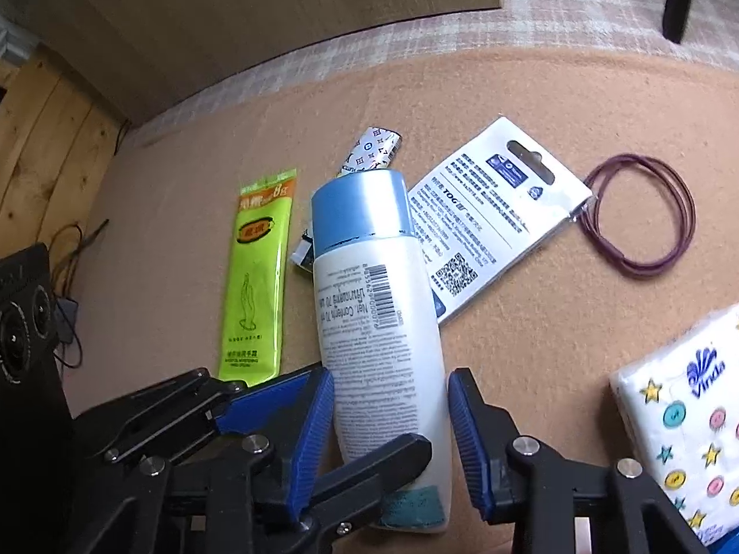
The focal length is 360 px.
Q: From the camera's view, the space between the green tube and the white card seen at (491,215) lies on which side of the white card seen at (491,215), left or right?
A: Left
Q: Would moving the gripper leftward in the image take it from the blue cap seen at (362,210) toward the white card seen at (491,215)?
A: No
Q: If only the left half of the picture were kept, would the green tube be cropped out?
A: No
